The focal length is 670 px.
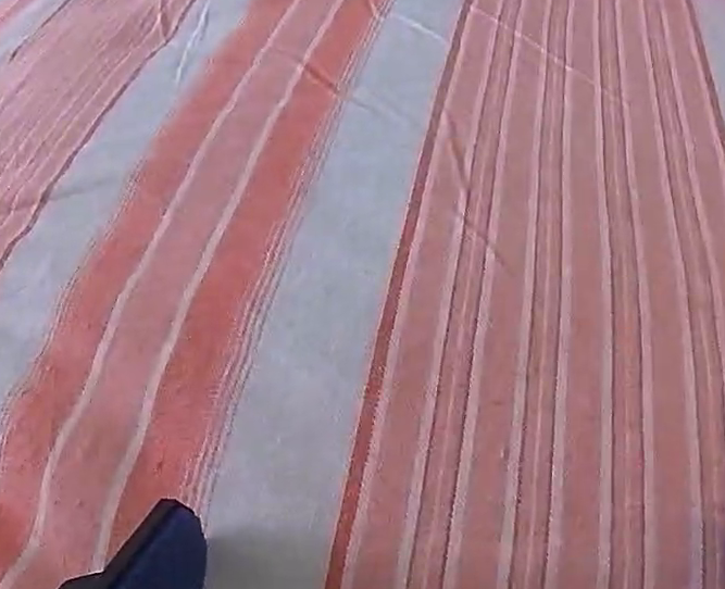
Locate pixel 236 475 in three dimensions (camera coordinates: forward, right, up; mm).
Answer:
(122, -25, -34)

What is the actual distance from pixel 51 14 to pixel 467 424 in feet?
0.907

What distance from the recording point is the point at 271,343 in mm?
139

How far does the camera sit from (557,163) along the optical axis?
16.3cm

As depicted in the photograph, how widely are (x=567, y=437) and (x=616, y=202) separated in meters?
0.065

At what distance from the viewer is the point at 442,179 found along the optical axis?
163 millimetres

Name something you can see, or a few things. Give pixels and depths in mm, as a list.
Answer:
- worktop (479, 306): 138 mm

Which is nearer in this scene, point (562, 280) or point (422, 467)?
point (422, 467)

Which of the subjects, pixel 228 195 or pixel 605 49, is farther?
pixel 605 49

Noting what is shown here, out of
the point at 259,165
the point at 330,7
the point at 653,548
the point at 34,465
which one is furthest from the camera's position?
the point at 330,7

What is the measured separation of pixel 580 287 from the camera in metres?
0.137

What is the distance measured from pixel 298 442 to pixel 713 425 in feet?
0.261

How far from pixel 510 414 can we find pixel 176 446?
6.6 centimetres

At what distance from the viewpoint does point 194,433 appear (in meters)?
0.128

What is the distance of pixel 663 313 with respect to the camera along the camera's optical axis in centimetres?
13.0

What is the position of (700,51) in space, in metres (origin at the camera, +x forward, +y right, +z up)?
(0.192, 0.110, 0.084)

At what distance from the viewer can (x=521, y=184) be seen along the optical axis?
0.160 metres

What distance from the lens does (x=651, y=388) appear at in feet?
0.392
